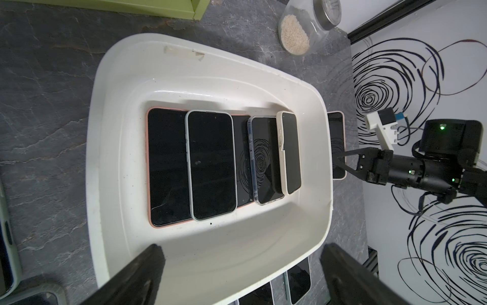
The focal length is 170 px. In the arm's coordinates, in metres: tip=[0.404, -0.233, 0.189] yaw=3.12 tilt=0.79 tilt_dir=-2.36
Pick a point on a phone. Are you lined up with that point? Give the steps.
Phone: at (210, 141)
Going straight down, the gripper lands at: (173, 202)
Offset right in the image ≈ 0.048 m
Offset up in the image ≈ 0.078 m
Image right, in the arm's axes = (cos(yaw), sin(yaw)) = (cos(3.12), sin(3.12)) = (-1.000, 0.022)
Image up, in the arm's axes = (-sin(yaw), cos(yaw)) = (-0.022, -1.000)
Move = offset right × image right + offset up × image up = 0.048 × (-1.000, 0.022) + 0.078 × (-0.022, -1.000) = (-0.050, -0.077) m
Goal = tip + move = (0.404, -0.233) + (-0.050, -0.077) = (0.354, -0.310) m
Length of the move = √((-0.050)² + (-0.077)²) = 0.092 m
Lined up (within 0.02 m)? 0.092 ≥ 0.02, so no
